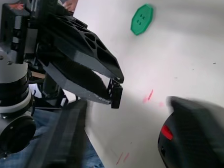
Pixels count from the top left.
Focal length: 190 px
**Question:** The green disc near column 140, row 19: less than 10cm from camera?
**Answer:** nope

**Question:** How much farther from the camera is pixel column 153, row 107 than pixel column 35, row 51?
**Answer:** about 8.9cm

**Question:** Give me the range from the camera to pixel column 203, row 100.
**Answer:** about 18.2cm

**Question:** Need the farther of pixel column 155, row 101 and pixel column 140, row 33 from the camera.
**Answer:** pixel column 140, row 33

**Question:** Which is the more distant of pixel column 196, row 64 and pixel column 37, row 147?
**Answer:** pixel column 196, row 64

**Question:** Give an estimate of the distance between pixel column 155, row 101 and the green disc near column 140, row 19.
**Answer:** about 12.9cm

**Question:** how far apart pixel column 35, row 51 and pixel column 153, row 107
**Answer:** about 14.7cm

